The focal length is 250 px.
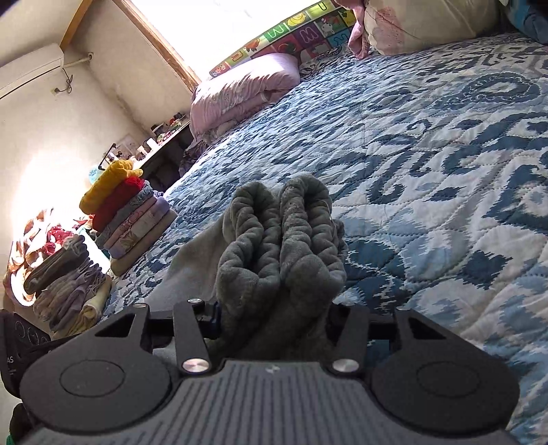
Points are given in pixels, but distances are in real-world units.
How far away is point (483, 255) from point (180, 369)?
0.181 m

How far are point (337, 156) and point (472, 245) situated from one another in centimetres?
25.0

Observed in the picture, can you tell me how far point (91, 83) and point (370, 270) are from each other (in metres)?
2.735

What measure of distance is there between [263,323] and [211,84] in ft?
4.794

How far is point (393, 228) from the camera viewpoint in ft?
0.657

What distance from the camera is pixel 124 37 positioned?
1.420 meters

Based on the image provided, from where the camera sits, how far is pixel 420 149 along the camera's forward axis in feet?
0.816

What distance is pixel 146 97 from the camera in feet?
6.070

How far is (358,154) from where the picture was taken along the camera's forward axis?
32.1 cm

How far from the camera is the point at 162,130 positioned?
2.006 meters

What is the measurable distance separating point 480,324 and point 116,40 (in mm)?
2620

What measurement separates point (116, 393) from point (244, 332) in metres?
0.067

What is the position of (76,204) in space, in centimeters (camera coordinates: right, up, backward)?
(-131.5, 18.3, -135.3)

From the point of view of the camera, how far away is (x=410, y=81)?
39.7 centimetres

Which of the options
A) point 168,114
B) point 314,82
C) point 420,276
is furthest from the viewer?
point 168,114

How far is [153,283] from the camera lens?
1.356 feet

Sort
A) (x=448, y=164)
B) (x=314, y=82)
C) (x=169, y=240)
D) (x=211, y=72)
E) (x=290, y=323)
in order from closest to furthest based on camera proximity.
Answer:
1. (x=290, y=323)
2. (x=448, y=164)
3. (x=169, y=240)
4. (x=314, y=82)
5. (x=211, y=72)

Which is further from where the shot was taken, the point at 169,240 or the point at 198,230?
the point at 169,240

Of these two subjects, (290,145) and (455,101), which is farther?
(290,145)

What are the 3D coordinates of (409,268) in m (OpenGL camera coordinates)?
(0.100, -0.027, -0.165)

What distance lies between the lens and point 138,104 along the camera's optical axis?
6.275ft

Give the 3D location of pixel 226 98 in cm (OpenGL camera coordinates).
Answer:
(-22.8, 67.7, -116.3)

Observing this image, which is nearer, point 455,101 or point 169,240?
point 455,101
